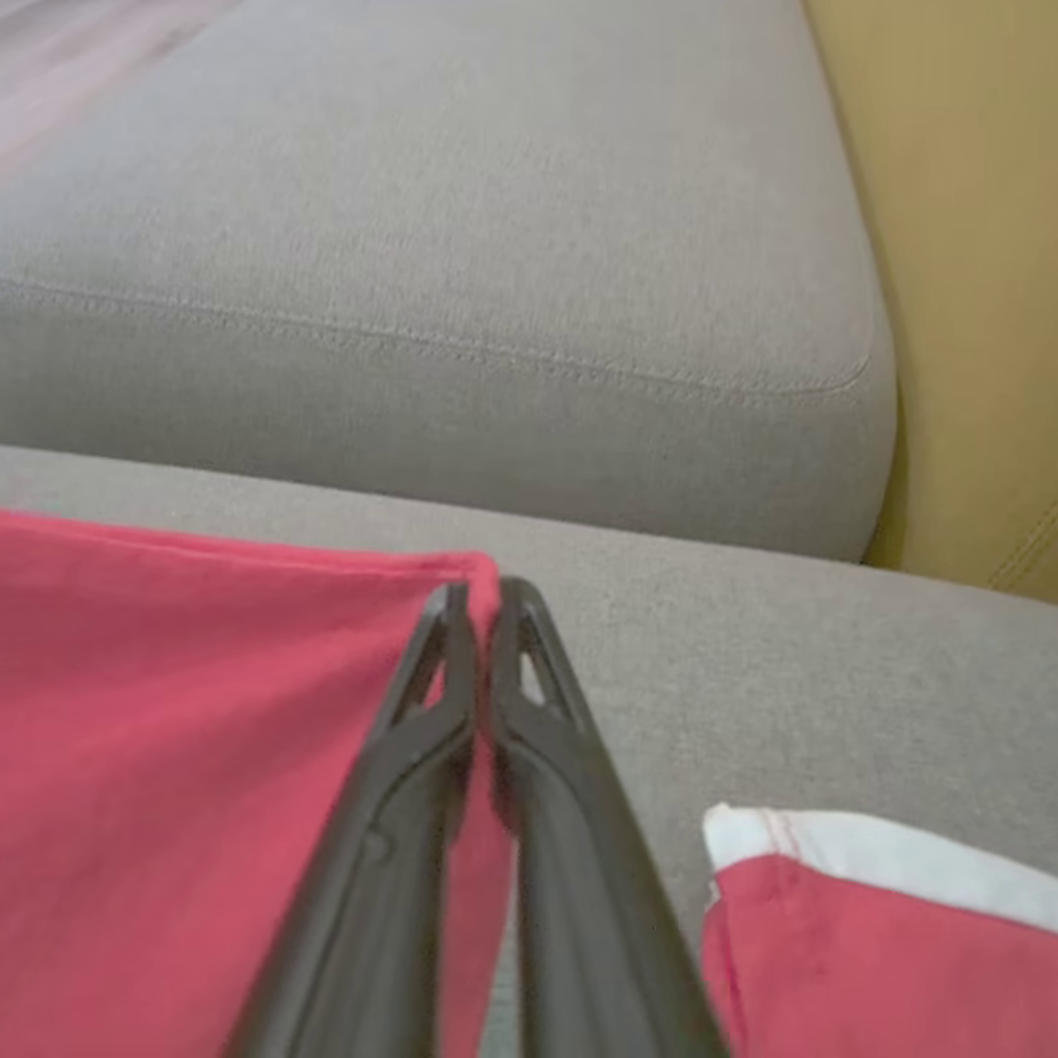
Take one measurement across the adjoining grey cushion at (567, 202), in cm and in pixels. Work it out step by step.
Actual span ≈ 50.0 cm
Edges: (68, 133), (866, 244)
Apparent span = sqrt((866 - 68)^2 + (244 - 133)^2) = 806 px
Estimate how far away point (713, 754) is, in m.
0.208
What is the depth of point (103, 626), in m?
0.164
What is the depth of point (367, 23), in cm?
60.5
